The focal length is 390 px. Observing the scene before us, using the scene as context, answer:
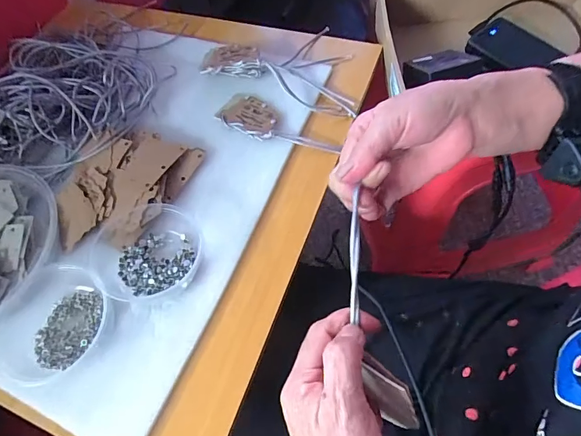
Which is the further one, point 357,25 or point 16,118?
point 357,25

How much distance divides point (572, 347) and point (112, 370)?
1.236ft

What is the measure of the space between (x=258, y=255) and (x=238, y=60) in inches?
11.14

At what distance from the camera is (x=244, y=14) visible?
125.7 cm

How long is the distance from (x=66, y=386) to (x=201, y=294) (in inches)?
5.81

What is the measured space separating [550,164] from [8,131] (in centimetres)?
61.5

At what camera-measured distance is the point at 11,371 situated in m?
0.368

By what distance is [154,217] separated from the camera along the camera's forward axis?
43.3 centimetres

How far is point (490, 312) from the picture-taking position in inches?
16.10

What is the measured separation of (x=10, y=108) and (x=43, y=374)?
1.088 feet

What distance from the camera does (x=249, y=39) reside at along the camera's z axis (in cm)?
61.3

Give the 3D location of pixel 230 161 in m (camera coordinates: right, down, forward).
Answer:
(-0.076, -0.072, 0.482)

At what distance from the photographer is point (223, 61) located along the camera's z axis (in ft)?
1.755

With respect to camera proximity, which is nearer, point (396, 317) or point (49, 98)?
point (396, 317)

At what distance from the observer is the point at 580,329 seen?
23.7 centimetres

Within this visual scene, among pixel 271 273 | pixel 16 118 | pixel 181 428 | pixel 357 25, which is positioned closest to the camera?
pixel 181 428

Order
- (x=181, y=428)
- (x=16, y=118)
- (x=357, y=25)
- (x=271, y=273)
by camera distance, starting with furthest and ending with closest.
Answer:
(x=357, y=25)
(x=16, y=118)
(x=271, y=273)
(x=181, y=428)

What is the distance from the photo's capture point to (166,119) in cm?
52.6

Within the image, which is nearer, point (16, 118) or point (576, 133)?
point (576, 133)

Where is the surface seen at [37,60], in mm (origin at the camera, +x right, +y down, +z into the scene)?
(-380, -237, 566)

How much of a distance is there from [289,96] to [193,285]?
0.272 meters

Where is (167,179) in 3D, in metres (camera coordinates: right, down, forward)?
(-0.148, -0.047, 0.459)

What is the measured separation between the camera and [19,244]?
42.3cm
